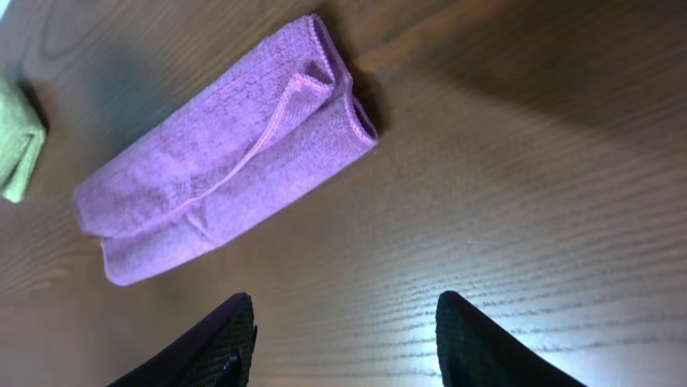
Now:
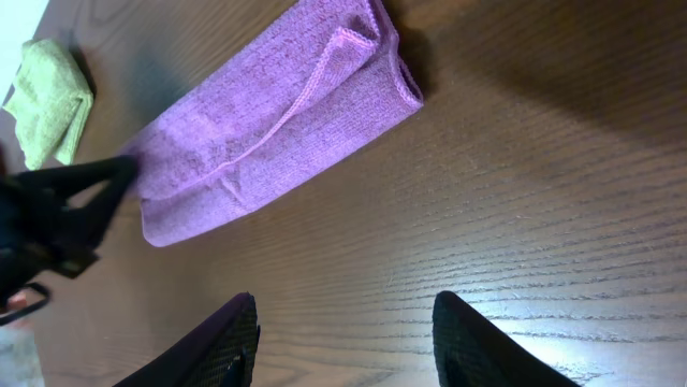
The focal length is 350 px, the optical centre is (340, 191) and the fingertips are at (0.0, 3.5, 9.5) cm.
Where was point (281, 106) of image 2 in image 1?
[244, 143]
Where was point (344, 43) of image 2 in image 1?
[301, 87]
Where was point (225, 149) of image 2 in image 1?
[190, 186]
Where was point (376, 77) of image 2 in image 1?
[333, 118]
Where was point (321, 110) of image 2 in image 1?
[283, 148]
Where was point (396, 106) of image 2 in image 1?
[353, 146]
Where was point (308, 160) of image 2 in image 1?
[273, 196]
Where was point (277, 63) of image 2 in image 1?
[238, 104]
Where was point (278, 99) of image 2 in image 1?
[241, 137]
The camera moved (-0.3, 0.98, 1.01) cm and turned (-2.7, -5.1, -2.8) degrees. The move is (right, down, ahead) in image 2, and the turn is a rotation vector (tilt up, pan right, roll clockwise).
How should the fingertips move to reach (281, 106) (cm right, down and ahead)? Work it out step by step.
In image 1: (244, 143)
Lens distortion: small
Without the rotation = (244, 143) rotated by (2.7, 5.1, 2.8) degrees = (279, 123)
Parallax in y = 123 - 106 = 17 px
Pixels from centre = 123 - 191 = -68 px
Depth = (focal length * move down - pixels from centre * move ahead) / parallax = (350 * 0.98 - (-68) * 1.01) / 17 = (343 - (-68.68)) / 17 = 411.68 / 17 = 24.2 cm
Right of the camera = (x - centre x) * depth / focal length = (281 - 340) * 24.2 / 350 = -4.1 cm
Down from the camera = (y - centre y) * depth / focal length = (106 - 191) * 24.2 / 350 = -5.9 cm
Offset = (right, down, depth) - fingertips = (-4.1, -5.9, 24.2) - (0.0, 3.5, 9.5) = (-4.1, -9.4, 14.7) cm
Would closing now pinch that exact spot? no
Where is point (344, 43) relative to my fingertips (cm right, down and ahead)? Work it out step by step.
In image 1: (301, 87)
Lens distortion: small
Without the rotation = (301, 87) rotated by (2.7, 5.1, 2.8) degrees = (338, 68)
Parallax in y = 68 - 43 = 25 px
Pixels from centre = 68 - 191 = -123 px
Depth = (focal length * move down - pixels from centre * move ahead) / parallax = (350 * 0.98 - (-123) * 1.01) / 25 = (343 - (-124.23)) / 25 = 467.23 / 25 = 18.7 cm
Right of the camera = (x - centre x) * depth / focal length = (344 - 340) * 18.7 / 350 = 0.2 cm
Down from the camera = (y - centre y) * depth / focal length = (43 - 191) * 18.7 / 350 = -7.9 cm
Offset = (right, down, depth) - fingertips = (0.2, -7.9, 18.7) - (0.0, 3.5, 9.5) = (0.2, -11.4, 9.2) cm
Would closing now pinch that exact spot? no
